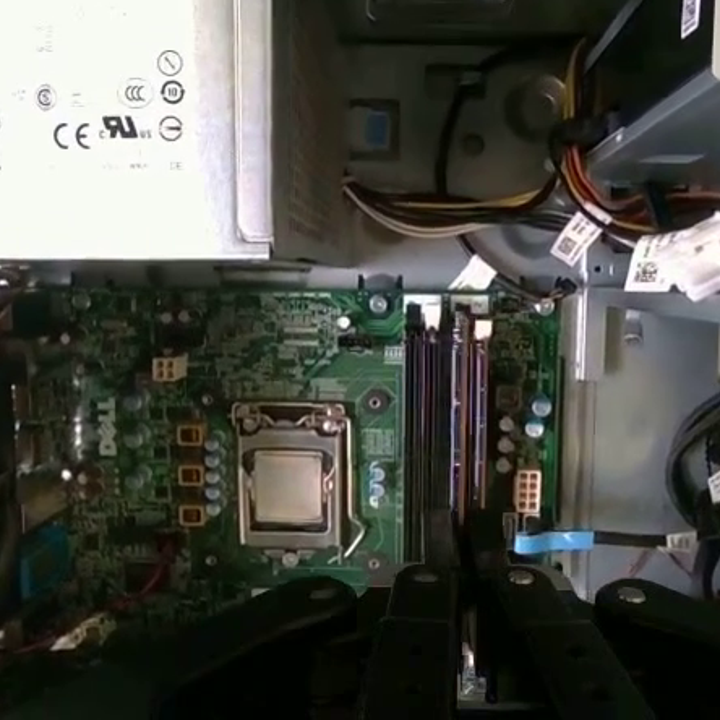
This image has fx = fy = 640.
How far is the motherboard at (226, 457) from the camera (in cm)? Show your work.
Physical size ≈ 23.5 cm
Endpoints: (38, 459), (555, 454)
Size in pixels = sqrt((555 - 38)^2 + (459 - 454)^2) = 517 px
Depth = focal length * physical size / size in pixels = 640 * 23.5 / 517 = 29.1 cm
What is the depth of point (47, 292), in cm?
28.2
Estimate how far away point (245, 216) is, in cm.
13.6
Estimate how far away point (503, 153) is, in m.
0.283
